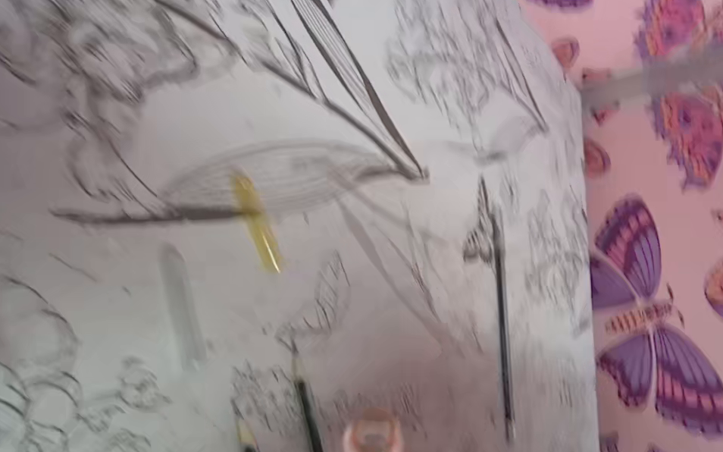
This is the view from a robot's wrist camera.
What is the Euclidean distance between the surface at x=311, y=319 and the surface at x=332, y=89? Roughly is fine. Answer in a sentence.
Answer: The real-world distance between the surface at x=311, y=319 and the surface at x=332, y=89 is approximately 0.13 meters.
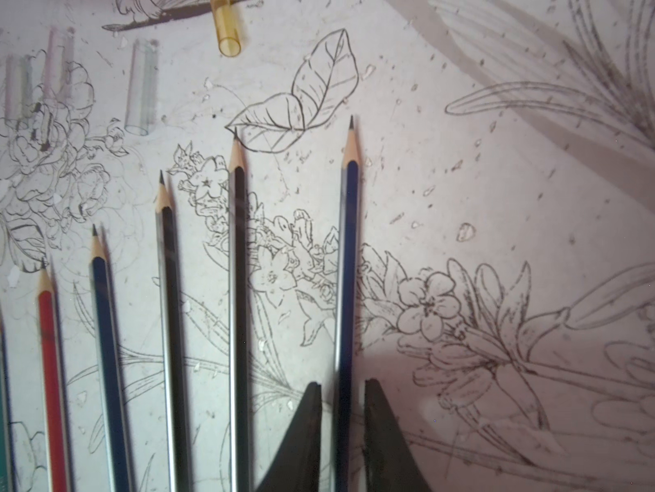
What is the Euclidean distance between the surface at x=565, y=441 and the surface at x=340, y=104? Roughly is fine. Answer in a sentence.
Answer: The real-world distance between the surface at x=565, y=441 and the surface at x=340, y=104 is approximately 0.13 meters.
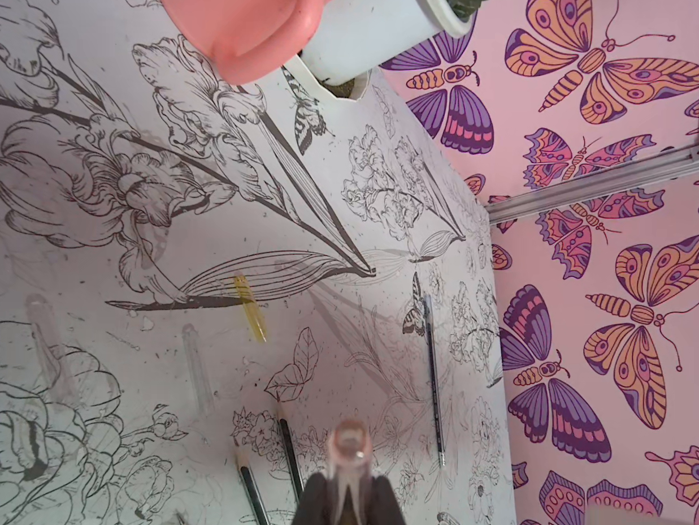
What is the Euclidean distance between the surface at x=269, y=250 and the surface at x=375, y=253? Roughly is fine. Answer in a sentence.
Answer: The real-world distance between the surface at x=269, y=250 and the surface at x=375, y=253 is approximately 0.16 meters.
